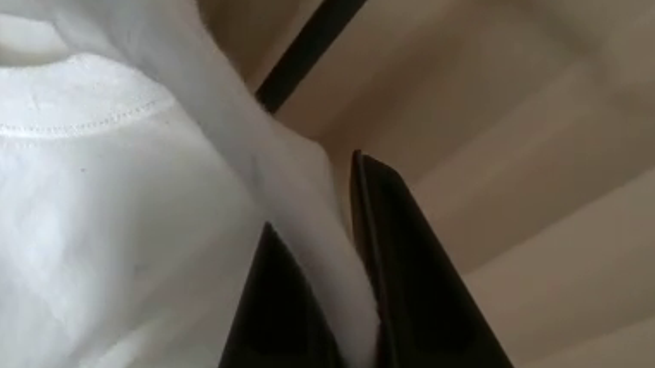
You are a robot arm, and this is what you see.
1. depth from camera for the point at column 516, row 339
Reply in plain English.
The point at column 516, row 339 has a depth from the camera of 80.3 centimeters.
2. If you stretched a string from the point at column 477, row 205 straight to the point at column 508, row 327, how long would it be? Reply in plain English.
The direct distance between the point at column 477, row 205 and the point at column 508, row 327 works out to 21.1 centimeters.
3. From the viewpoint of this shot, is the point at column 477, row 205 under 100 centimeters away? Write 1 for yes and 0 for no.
1
